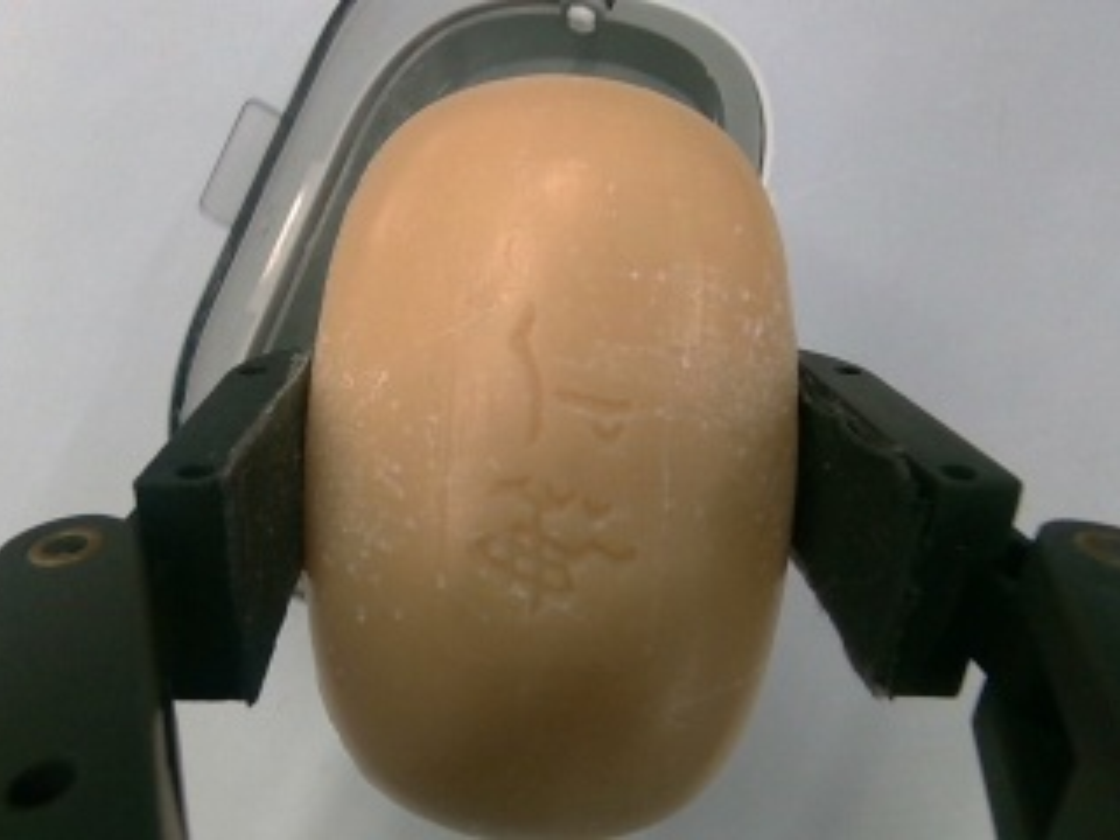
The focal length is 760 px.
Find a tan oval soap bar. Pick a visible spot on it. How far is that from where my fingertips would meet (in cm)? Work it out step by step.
Where the fingertips would meet: at (527, 387), depth ≈ 10.8 cm
Tan oval soap bar: at (551, 404), depth ≈ 7.9 cm
Ahead = object depth - fingertip depth = 7.9 - 10.8 = -2.9 cm
Right of the fingertips ≈ 0.1 cm
Down from the fingertips ≈ 0.3 cm
Distance = √(ahead² + right² + down²) = √((-2.9)² + 0.1² + 0.3²) = 2.9 cm
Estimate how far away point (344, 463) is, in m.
0.086
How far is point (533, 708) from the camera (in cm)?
8.1
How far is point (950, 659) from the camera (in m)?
0.077
